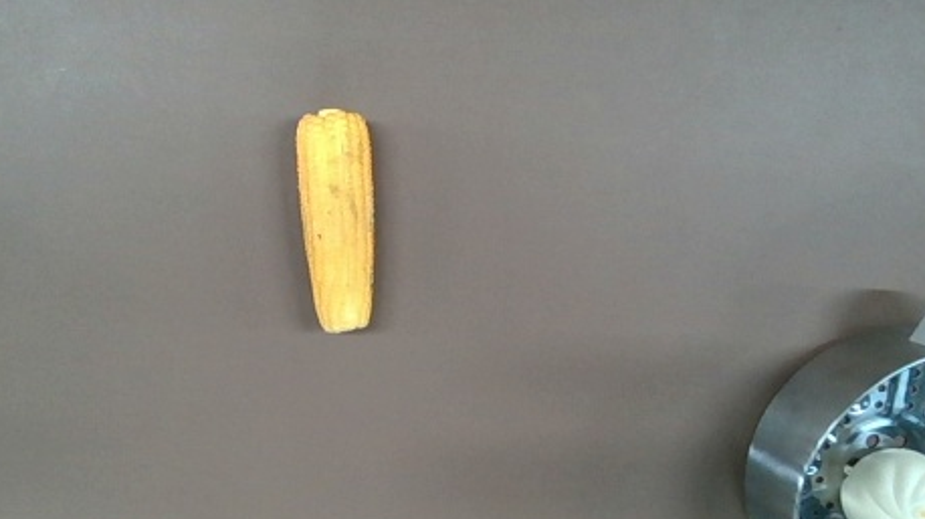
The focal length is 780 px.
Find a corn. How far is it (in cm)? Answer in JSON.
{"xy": [334, 156], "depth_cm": 52.2}
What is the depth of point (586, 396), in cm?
61.1
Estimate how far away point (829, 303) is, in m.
0.601
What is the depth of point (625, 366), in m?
0.607
